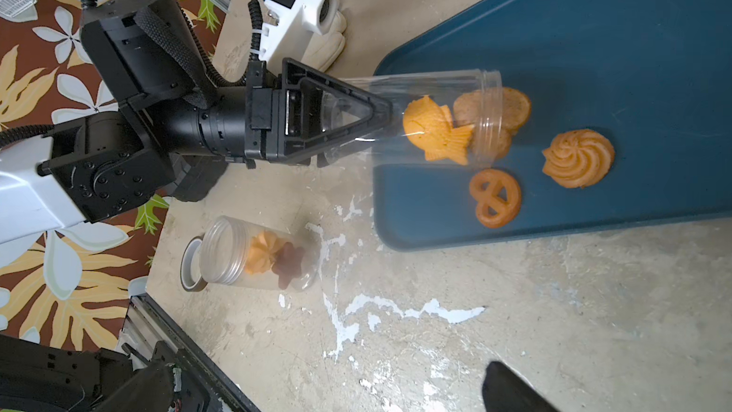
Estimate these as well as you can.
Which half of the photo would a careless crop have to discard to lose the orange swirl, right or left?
Right.

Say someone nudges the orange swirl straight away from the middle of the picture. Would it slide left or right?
Right.

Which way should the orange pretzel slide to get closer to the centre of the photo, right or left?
Left.

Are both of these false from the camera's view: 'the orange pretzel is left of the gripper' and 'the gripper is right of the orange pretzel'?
Yes.

